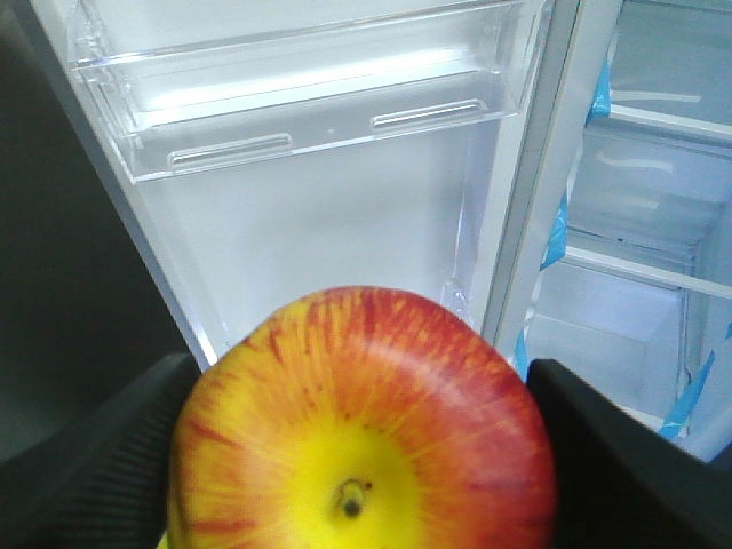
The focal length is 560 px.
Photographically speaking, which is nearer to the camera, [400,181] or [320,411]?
[320,411]

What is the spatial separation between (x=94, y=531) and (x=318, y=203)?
0.448 m

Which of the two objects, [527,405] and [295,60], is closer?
[527,405]

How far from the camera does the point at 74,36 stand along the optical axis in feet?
1.099

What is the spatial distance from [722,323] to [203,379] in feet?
3.427

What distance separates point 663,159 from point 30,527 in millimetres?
1199

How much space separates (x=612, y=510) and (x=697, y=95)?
1.087 meters

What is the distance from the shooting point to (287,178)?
48.5 centimetres

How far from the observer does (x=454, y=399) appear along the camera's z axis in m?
0.092

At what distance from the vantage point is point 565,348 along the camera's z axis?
4.403ft

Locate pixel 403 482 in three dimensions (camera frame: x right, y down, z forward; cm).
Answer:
(0.6, 3.5, 8.9)

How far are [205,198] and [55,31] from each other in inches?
6.76

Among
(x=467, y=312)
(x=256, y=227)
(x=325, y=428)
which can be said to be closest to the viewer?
(x=325, y=428)

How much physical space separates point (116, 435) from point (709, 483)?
0.081 meters

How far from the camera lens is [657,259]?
120.9 cm

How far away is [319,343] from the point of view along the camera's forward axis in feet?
0.313

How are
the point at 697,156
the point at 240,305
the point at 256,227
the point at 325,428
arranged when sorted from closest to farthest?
the point at 325,428
the point at 256,227
the point at 240,305
the point at 697,156

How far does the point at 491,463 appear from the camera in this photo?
88 mm

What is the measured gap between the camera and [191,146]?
0.380 meters

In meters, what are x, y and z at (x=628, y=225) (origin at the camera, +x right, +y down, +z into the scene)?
(0.567, -0.064, 1.221)

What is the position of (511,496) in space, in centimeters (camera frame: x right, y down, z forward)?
(2.3, 3.7, 8.7)

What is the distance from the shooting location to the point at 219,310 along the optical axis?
0.575 m

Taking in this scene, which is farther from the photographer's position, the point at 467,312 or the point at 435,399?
the point at 467,312
